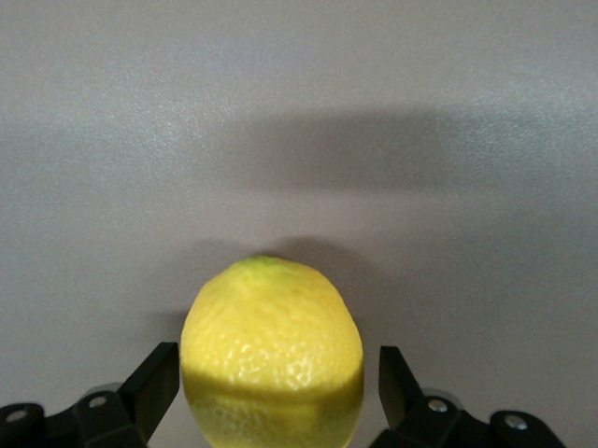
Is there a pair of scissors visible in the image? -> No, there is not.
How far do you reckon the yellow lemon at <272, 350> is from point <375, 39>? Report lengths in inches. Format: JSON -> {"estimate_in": 4.6}
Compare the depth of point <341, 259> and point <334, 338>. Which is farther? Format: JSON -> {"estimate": "point <341, 259>"}
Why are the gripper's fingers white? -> They are black, not white.
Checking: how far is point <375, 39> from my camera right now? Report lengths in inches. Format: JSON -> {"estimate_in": 5.3}
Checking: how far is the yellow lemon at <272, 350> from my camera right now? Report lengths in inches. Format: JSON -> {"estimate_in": 4.1}
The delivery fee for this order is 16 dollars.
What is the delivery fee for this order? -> The delivery fee is 16 dollars.
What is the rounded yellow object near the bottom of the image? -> A lemon.
